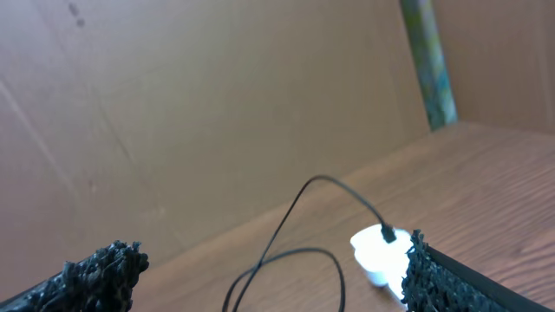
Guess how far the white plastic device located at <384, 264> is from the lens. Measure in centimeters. 31.9
